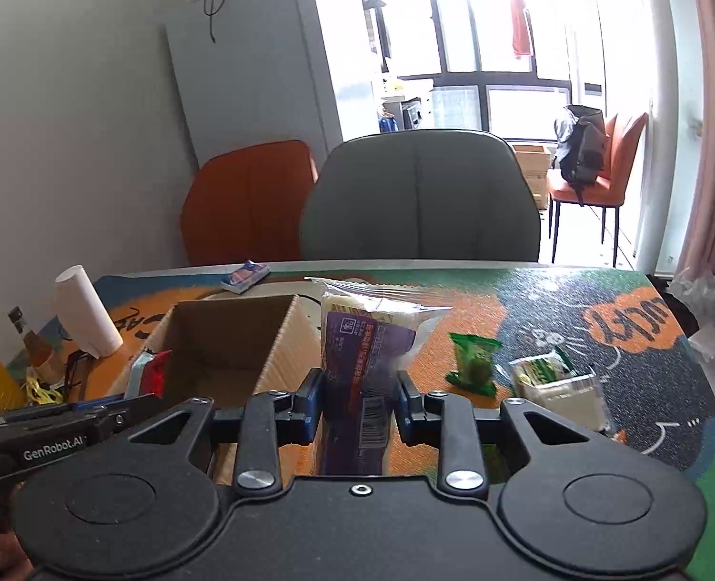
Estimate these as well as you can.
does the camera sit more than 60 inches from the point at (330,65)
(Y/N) N.
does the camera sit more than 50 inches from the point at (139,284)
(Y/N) N.
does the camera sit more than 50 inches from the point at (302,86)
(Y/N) N.
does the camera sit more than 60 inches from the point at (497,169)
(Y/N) N.
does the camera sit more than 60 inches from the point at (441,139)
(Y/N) N.
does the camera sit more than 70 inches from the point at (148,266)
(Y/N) N.
